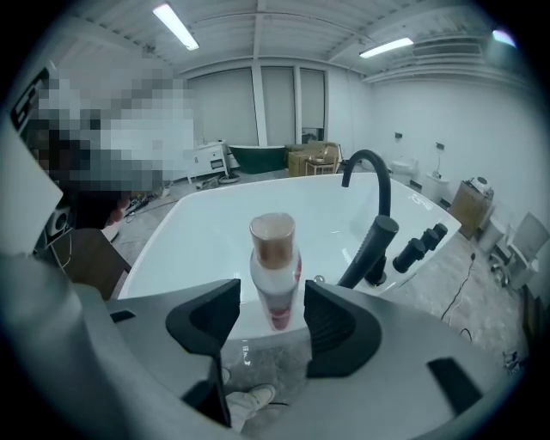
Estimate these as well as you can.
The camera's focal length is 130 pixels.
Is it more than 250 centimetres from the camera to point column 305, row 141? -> Yes
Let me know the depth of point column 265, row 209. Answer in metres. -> 0.852 metres
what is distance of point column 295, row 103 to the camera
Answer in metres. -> 2.687 metres
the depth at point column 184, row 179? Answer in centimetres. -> 318.5 centimetres
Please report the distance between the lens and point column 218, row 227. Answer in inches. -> 32.7 inches
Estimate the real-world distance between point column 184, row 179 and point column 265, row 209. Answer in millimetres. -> 3589 millimetres
